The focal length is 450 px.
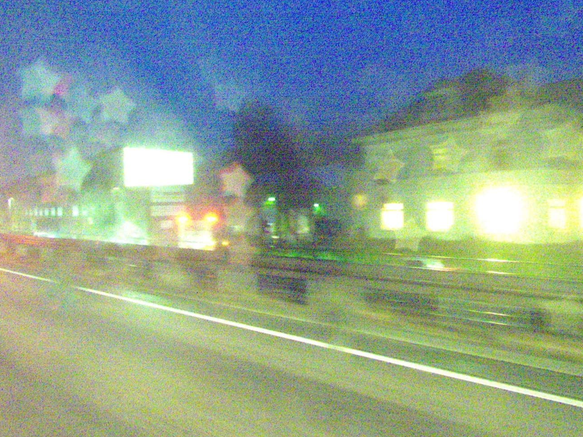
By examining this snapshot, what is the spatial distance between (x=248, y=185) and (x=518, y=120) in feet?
106

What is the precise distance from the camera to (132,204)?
56003 mm

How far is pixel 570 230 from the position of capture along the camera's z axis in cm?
3208

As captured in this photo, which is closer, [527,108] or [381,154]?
[527,108]

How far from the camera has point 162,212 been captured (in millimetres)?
53993

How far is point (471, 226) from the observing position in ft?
105

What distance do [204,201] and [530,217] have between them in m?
39.0

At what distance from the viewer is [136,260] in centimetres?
936

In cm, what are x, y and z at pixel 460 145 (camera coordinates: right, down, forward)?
(1185, -501, 3227)

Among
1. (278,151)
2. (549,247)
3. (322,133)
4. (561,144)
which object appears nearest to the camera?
(549,247)

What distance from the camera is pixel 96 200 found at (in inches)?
2607

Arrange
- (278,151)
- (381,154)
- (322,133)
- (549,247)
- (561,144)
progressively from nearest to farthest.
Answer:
(549,247)
(561,144)
(381,154)
(278,151)
(322,133)

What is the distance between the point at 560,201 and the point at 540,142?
5003mm

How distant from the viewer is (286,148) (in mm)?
47516

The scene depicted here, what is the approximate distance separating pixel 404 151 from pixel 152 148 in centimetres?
3836

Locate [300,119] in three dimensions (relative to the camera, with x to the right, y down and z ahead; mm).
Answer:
(1007, -12051, 55835)

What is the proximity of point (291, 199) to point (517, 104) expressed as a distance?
2884 cm

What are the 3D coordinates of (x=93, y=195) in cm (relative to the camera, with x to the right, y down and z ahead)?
(-3055, -336, 6701)

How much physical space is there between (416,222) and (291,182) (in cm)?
1980

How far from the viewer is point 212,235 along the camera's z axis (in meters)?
38.0

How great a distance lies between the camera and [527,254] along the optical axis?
27.4 meters

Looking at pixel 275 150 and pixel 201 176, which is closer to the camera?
pixel 201 176

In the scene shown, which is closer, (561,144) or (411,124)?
(561,144)
